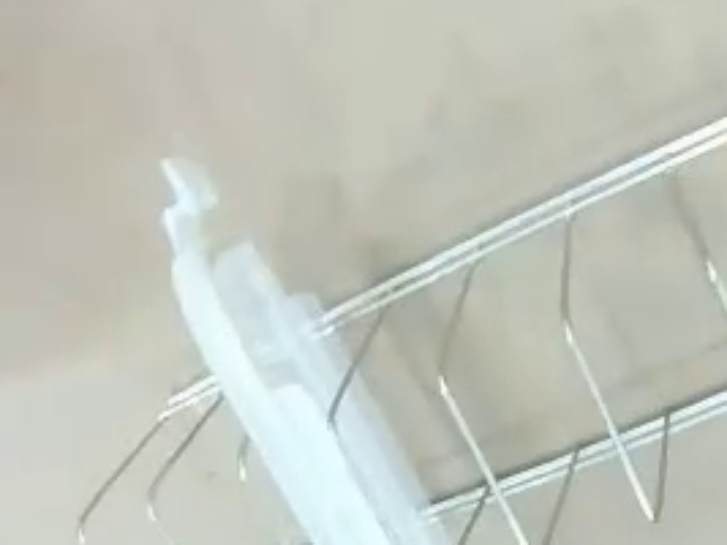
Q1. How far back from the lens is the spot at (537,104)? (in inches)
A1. Looks like 13.2 inches.

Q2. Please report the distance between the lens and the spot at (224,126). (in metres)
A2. 0.369 metres.

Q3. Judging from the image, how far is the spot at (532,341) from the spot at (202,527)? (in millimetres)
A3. Around 175 millimetres.

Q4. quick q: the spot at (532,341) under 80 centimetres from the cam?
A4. Yes

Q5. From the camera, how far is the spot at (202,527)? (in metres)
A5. It's 0.431 metres away.

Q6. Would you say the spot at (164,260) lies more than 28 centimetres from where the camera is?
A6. Yes

